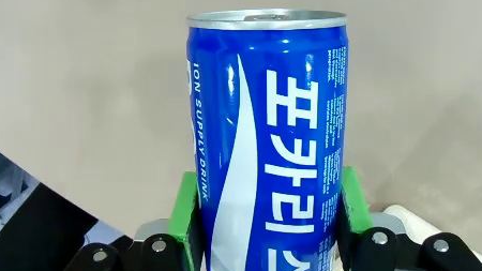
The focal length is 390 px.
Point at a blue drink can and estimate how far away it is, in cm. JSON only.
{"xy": [267, 69], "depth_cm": 10.2}
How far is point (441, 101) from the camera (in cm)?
41.2
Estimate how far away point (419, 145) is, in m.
0.428
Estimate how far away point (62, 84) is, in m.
0.394
